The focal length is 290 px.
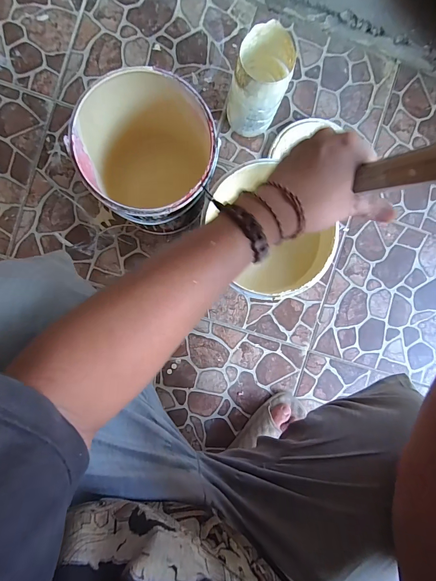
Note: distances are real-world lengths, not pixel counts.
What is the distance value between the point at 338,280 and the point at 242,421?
13.29 inches

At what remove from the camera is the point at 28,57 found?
0.53 m

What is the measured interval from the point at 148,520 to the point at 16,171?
1.936 feet

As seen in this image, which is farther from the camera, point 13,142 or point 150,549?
point 13,142

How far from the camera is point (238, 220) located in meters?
0.20

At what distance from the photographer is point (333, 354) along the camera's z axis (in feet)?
1.91

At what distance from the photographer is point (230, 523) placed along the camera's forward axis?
0.924 ft

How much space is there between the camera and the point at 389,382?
32.0 cm

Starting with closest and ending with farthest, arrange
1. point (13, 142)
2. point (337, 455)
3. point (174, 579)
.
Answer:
point (174, 579) < point (337, 455) < point (13, 142)

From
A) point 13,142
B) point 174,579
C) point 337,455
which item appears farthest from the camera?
point 13,142

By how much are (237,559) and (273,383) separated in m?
0.36

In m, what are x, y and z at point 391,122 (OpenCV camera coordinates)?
(0.342, -0.331, 0.574)

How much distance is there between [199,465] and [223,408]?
0.22 m

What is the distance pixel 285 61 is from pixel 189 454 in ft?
1.87

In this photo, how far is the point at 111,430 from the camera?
0.26 metres

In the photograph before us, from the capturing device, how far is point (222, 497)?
1.001 ft

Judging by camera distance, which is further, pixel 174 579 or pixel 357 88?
pixel 357 88

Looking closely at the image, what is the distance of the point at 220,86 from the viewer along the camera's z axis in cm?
55.0

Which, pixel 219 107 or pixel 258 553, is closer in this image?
pixel 258 553

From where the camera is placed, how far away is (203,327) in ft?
1.84

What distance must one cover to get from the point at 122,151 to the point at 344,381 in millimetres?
606

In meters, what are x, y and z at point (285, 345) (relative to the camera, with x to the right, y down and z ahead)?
(0.132, 0.108, 0.574)

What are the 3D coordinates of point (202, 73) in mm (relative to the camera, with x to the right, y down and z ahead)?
(-30, -409, 547)
